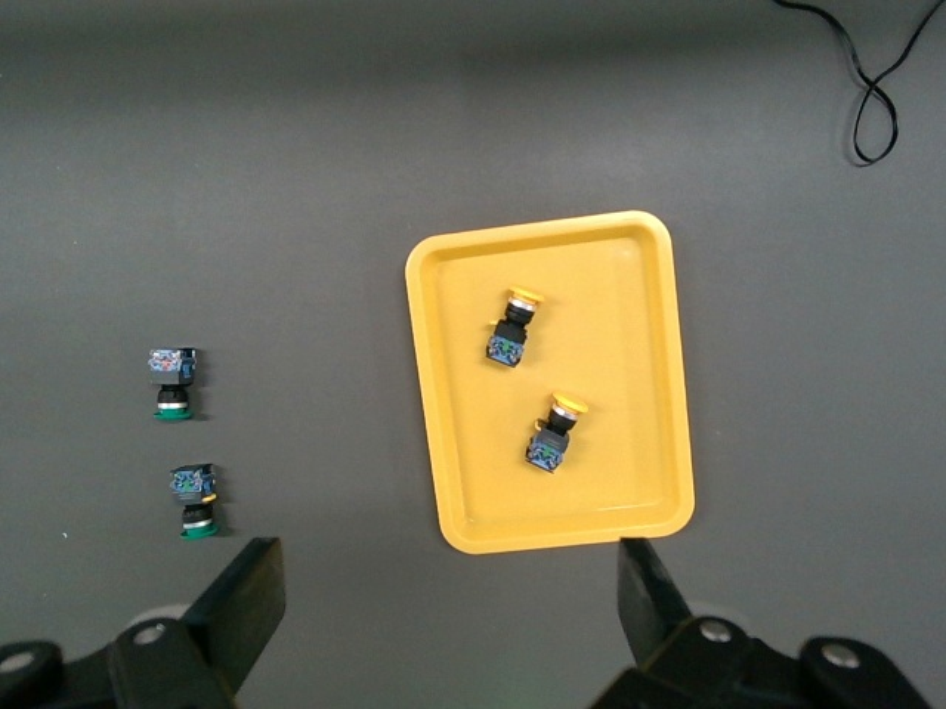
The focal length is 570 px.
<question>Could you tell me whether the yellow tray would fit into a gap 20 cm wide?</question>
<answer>No.</answer>
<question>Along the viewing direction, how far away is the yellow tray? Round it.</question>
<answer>60 cm.</answer>
